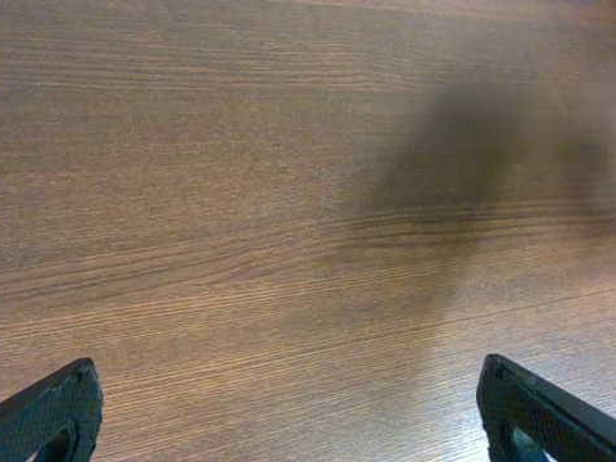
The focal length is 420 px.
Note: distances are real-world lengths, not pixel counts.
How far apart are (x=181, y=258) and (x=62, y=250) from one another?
8.0cm

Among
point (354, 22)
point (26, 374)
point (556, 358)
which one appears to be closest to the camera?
point (26, 374)

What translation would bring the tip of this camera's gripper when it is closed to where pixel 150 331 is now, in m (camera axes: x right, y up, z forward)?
(-0.103, -0.035, 0.186)

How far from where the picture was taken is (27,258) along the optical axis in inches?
10.66

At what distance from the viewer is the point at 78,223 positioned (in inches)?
11.36

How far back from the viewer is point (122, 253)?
29.2cm

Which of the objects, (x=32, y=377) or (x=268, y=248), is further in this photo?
(x=268, y=248)

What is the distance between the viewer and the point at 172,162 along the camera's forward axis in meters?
0.33

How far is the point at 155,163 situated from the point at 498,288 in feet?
1.05

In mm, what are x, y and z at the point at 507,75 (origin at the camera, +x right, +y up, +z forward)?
(234, 183, 495)

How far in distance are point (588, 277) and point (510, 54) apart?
0.906 ft

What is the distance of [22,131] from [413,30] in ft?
1.31

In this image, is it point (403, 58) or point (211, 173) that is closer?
point (211, 173)

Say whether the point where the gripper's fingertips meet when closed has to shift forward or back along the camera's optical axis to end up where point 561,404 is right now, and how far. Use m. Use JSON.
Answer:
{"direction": "back", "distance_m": 0.024}

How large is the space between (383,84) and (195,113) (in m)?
0.20

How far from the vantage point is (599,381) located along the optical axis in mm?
391

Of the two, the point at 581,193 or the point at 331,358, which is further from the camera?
the point at 581,193

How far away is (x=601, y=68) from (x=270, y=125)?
48.2 cm

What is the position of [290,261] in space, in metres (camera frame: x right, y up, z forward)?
(-0.014, -0.024, 0.331)

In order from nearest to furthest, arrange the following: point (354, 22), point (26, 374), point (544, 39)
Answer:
point (26, 374) → point (354, 22) → point (544, 39)

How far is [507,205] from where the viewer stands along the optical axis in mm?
425

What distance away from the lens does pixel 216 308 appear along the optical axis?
30.0 centimetres

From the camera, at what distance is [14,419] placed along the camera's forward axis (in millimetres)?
66

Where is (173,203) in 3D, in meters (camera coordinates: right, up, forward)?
(-0.103, 0.021, 0.316)

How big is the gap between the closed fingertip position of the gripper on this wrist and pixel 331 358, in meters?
0.23

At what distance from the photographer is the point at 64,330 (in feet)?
0.87

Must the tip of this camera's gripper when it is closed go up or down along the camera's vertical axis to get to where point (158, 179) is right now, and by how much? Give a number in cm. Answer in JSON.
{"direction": "up", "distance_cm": 7.4}
